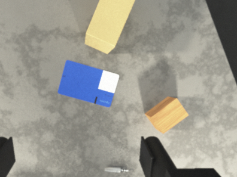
what depth is pixel (x=80, y=93) at
(1) 57.5cm
(2) 32.9cm
(2) 32.9cm
What's the depth to the block at (x=166, y=114)?
(1) 32.1cm
(2) 46.8cm
(3) 22.1cm
(1) 32.1cm
Please tell me the depth of pixel (x=72, y=126) as seen from the camera.
(1) 124.0cm
(2) 33.0cm
(3) 17.0cm
(4) 63.9cm
(2) 33.0cm
Depth of the box at (x=113, y=8) from the viewer?
(1) 25.9cm
(2) 6.4cm
(3) 10.2cm
(4) 16.2cm
(1) 25.9cm
Give me the range from the camera to the card at (x=88, y=83).
(1) 33.1cm
(2) 48.8cm
(1) 33.1cm
What's the range from the camera to the plug at (x=114, y=169)?
(1) 56.5cm
(2) 33.6cm
(2) 33.6cm
Guess how far pixel (x=56, y=148) is from the lens.
(1) 32.6cm
(2) 92.1cm
(3) 54.8cm
(1) 32.6cm
